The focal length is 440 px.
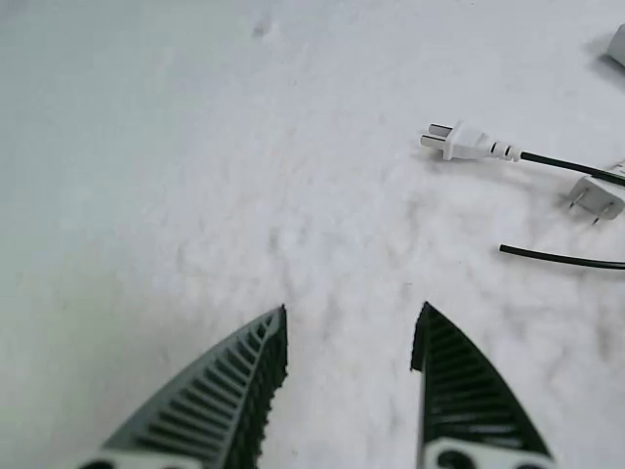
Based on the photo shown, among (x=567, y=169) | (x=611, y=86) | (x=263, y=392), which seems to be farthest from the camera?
(x=611, y=86)

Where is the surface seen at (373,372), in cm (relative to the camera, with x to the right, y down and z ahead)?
(2.6, 6.0, 19.4)

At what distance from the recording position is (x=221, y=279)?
0.229 meters

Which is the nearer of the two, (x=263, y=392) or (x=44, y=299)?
(x=263, y=392)

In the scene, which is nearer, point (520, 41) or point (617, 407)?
point (617, 407)

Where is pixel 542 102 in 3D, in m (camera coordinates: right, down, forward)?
(0.135, -0.079, 0.262)

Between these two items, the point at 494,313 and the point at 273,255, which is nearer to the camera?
the point at 494,313

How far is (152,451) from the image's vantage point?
0.257ft

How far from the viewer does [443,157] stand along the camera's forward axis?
24.5 cm

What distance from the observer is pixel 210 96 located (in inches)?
11.95

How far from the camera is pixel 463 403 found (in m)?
0.089

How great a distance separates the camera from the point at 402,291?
212 millimetres

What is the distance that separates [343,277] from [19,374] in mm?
166

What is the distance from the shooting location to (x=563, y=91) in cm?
26.4

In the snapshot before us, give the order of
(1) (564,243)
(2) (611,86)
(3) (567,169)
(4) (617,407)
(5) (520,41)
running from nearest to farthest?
(4) (617,407) < (1) (564,243) < (3) (567,169) < (2) (611,86) < (5) (520,41)

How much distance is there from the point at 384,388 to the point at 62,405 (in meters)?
0.148

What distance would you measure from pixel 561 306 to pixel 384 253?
8.2cm

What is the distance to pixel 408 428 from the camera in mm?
181

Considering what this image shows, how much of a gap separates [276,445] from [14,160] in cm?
25.6

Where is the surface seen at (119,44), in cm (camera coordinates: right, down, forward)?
(-15.3, -15.0, 34.9)

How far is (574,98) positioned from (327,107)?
0.146 m

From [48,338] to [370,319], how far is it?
0.533ft

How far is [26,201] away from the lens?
0.903ft
